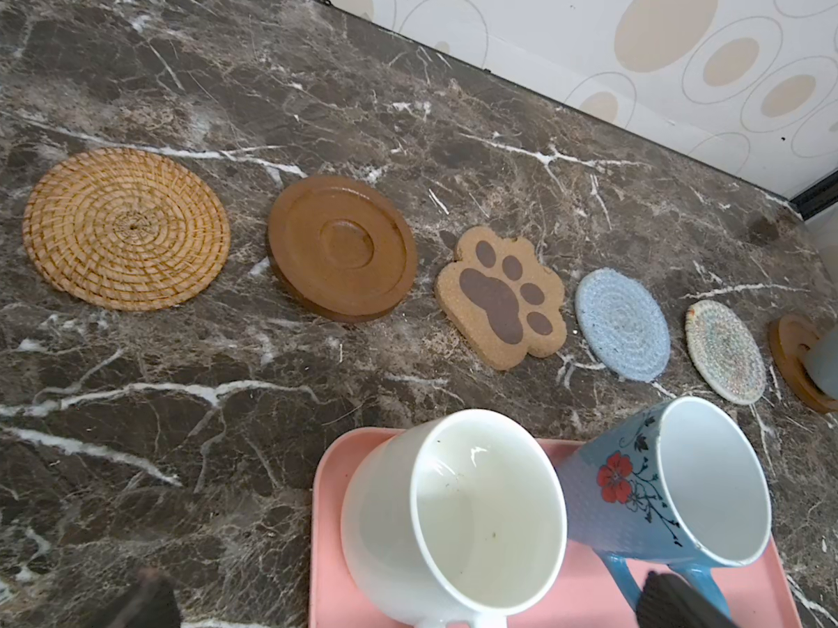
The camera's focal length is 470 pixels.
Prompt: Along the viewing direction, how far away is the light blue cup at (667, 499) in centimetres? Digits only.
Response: 22.7

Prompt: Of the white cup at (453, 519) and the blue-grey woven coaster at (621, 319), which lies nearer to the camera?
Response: white cup

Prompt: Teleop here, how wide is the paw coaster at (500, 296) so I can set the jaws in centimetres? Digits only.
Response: 11.2

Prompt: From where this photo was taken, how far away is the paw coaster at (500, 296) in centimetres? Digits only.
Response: 37.6

